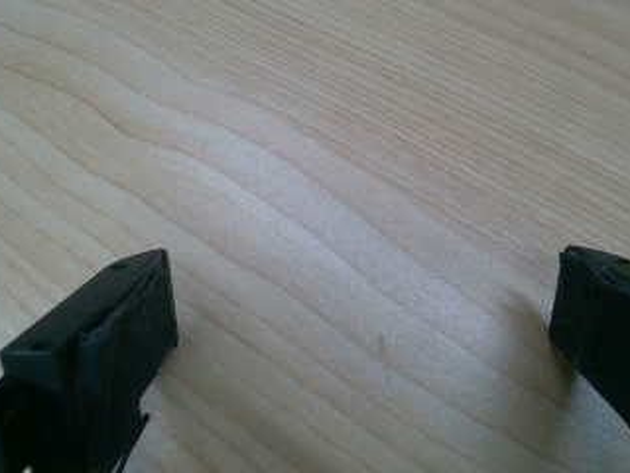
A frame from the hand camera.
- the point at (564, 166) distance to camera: 12 centimeters
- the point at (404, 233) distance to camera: 11 centimeters
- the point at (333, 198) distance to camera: 12 centimeters
